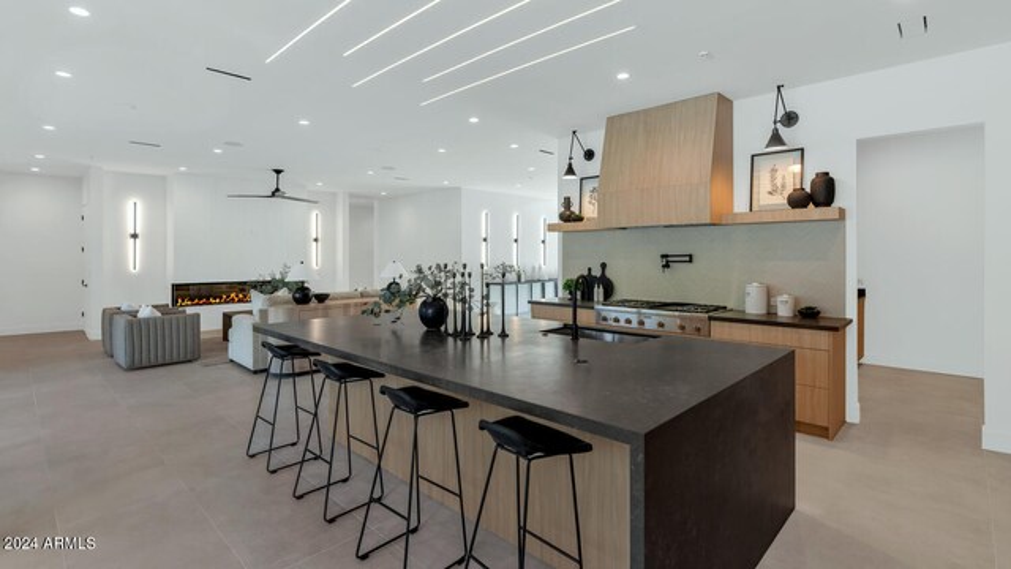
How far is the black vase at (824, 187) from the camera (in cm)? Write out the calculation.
Opposite edges: (822, 171), (822, 207)
Physical size: about 29.2 cm
Size in the image = 207 - 171 = 36 px
Focal length: about 490 px
Depth = focal length * physical size / size in the image = 490 * 29.2 / 36 = 397.4 cm
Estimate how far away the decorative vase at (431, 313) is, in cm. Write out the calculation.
Opposite edges: (433, 296), (433, 330)
Physical size: about 23.2 cm
Size in the image = 330 - 296 = 34 px
Depth = focal length * physical size / size in the image = 490 * 23.2 / 34 = 334.4 cm
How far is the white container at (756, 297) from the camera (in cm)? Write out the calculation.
Opposite edges: (757, 282), (757, 314)
Physical size: about 28.8 cm
Size in the image = 314 - 282 = 32 px
Depth = focal length * physical size / size in the image = 490 * 28.8 / 32 = 441.0 cm
